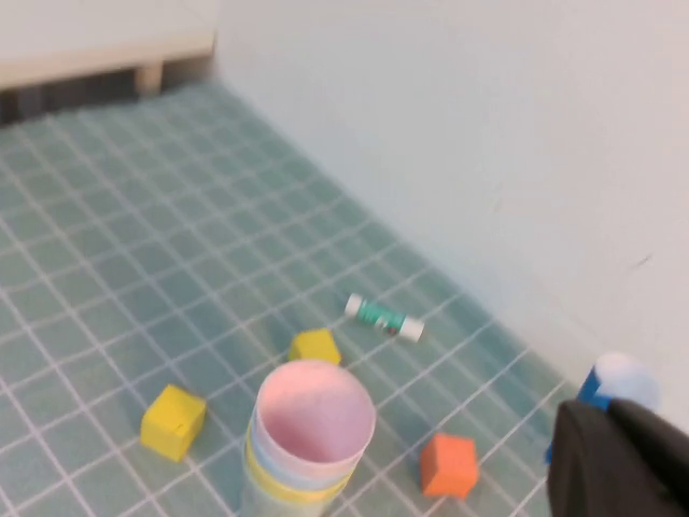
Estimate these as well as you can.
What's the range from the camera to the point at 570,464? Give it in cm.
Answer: 10.3 cm.
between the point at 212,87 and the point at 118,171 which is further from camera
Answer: That's the point at 212,87.
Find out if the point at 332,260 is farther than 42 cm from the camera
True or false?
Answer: true
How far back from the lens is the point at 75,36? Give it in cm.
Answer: About 84.2 cm from the camera.
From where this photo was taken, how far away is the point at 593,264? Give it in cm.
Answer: 61.9 cm.
